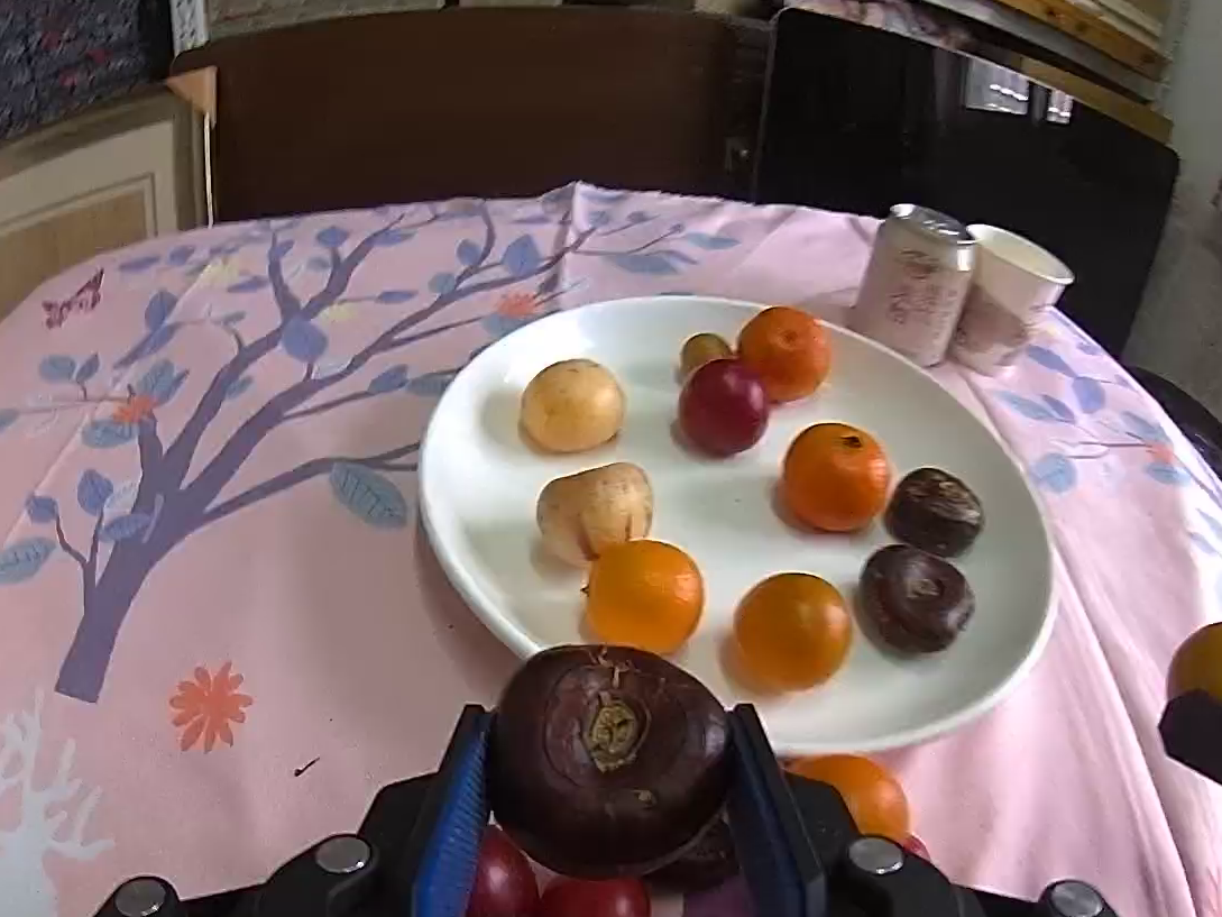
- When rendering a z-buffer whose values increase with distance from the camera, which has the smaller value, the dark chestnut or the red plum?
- the dark chestnut
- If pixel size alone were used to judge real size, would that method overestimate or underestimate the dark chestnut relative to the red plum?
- overestimate
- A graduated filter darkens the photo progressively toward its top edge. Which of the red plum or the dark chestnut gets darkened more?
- the red plum
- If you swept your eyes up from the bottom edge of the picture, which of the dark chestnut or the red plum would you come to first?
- the dark chestnut
